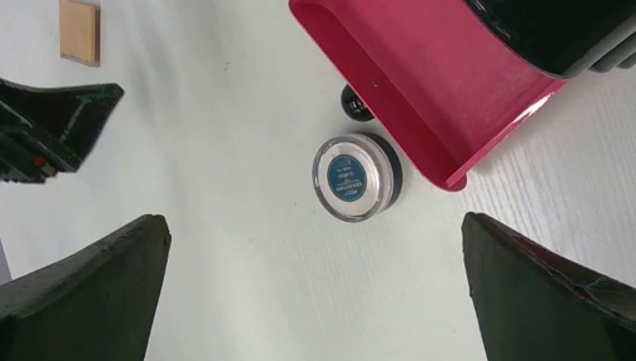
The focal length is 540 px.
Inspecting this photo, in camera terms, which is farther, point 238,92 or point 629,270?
point 238,92

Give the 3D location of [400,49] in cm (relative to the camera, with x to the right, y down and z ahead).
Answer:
(5.6, -9.0, 36.9)

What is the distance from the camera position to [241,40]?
463mm

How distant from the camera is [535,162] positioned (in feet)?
1.094

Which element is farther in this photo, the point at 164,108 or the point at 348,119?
the point at 164,108

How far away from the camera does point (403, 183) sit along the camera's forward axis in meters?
0.394

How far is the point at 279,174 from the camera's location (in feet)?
1.531

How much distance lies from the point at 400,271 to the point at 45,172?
280mm

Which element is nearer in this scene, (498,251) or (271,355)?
(498,251)

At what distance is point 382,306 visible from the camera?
1.402 ft

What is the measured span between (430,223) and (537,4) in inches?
10.01

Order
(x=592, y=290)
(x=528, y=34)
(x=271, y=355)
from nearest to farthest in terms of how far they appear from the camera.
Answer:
(x=592, y=290), (x=528, y=34), (x=271, y=355)

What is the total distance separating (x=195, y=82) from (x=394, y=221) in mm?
236

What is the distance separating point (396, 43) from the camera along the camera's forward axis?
0.370 metres

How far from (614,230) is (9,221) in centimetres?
82.4

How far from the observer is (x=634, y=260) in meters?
0.311

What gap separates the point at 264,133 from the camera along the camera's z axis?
1.531 ft

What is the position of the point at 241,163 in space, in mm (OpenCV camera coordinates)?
(-70, -16, 493)

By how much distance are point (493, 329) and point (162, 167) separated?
19.16 inches

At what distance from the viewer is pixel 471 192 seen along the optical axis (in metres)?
0.364

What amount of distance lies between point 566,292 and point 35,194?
0.797 m

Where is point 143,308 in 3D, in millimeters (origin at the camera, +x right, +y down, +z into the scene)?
(-41, 30, 128)

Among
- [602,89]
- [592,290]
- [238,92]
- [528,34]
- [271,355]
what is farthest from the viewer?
[271,355]
